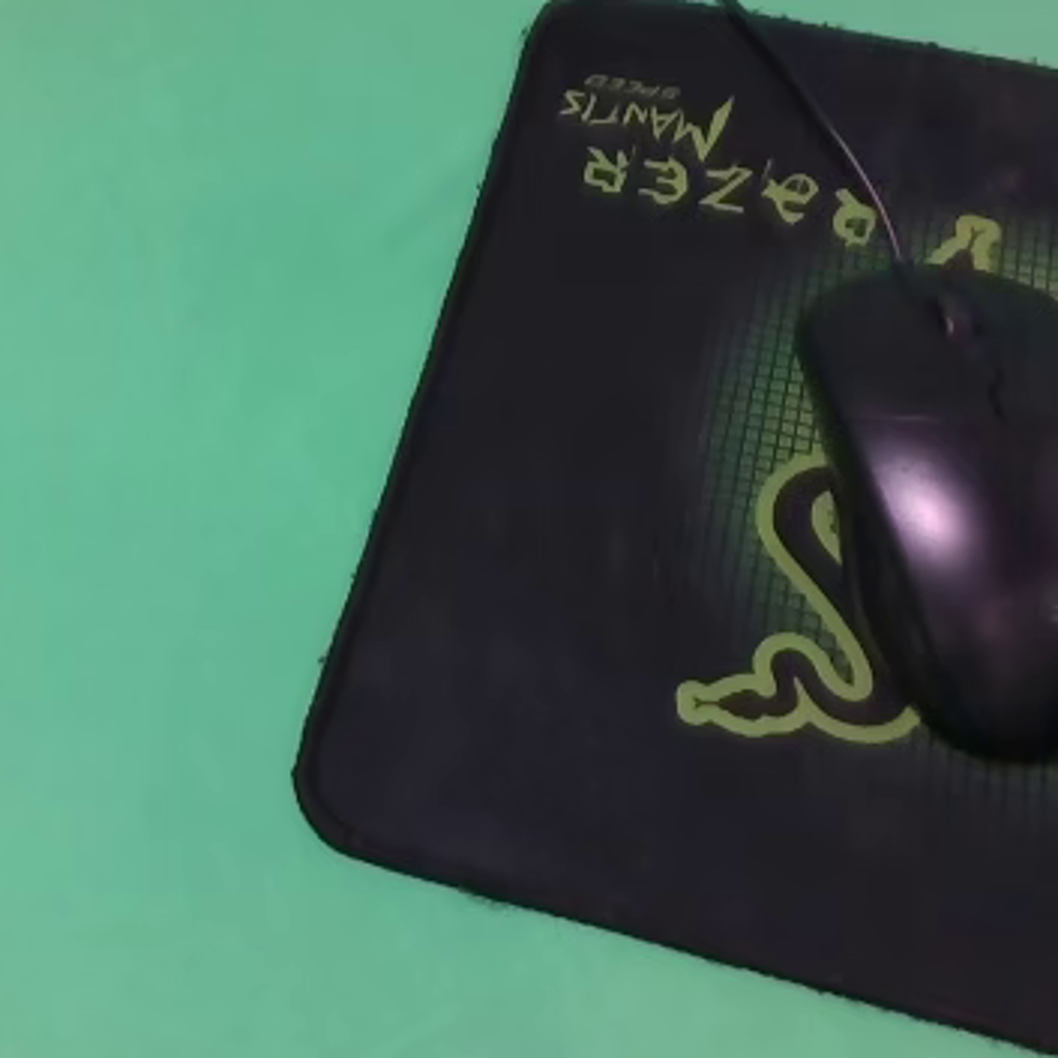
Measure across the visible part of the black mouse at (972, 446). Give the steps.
True size ≈ 10.8 cm
Edge pixels: (935, 271), (1039, 758)
Size in the image = √((1039 − 935)² + (758 − 271)²) = 498 px
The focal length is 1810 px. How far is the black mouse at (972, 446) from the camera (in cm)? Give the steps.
Distance = focal length × true size / size in the image = 1810 × 10.8 / 498 = 39.3 cm
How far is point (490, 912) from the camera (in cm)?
35.7
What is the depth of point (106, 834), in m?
0.367
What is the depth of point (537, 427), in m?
0.413
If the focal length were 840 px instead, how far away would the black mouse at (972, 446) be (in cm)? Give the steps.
Distance = focal length × true size / size in the image = 840 × 10.8 / 498 = 18.2 cm
